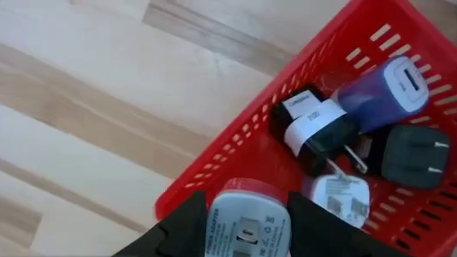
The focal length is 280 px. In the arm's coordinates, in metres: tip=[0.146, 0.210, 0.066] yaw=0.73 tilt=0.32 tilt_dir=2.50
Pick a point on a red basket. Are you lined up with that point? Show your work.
Red basket: pixel (425, 219)
Where the gripper would land: (247, 203)
Error right in the image: about 0.094 m
Error up in the image: about -0.017 m
Image right, in the arm's axes = (cos(yaw), sin(yaw)) = (cos(0.73), sin(0.73)) = (0.745, 0.667)
Image up, in the arm's axes = (-sin(yaw), cos(yaw)) = (-0.667, 0.745)
Move = error right * image right + error up * image up = 0.094 * (0.745, 0.667) + (-0.017) * (-0.667, 0.745) = (0.081, 0.050) m
Target = tip + move = (0.146, 0.210) + (0.081, 0.050) = (0.227, 0.260) m
Distance to move = sqrt(0.081^2 + 0.050^2) = 0.095 m
Lined up (within 0.02 m)? 0.095 >= 0.02, so no
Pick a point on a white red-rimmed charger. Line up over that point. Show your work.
White red-rimmed charger: pixel (246, 232)
Where the gripper would land: (247, 203)
Error right in the image: about -0.001 m
Error up in the image: about -0.006 m
Image right, in the arm's axes = (cos(yaw), sin(yaw)) = (cos(0.73), sin(0.73)) = (0.745, 0.667)
Image up, in the arm's axes = (-sin(yaw), cos(yaw)) = (-0.667, 0.745)
Move = error right * image right + error up * image up = -0.001 * (0.745, 0.667) + (-0.006) * (-0.667, 0.745) = (0.003, -0.005) m
Target = tip + move = (0.146, 0.210) + (0.003, -0.005) = (0.149, 0.205) m
Distance to move = sqrt(0.003^2 + (-0.005)^2) = 0.006 m
Lined up before moving (within 0.02 m)? 0.006 < 0.02, so yes
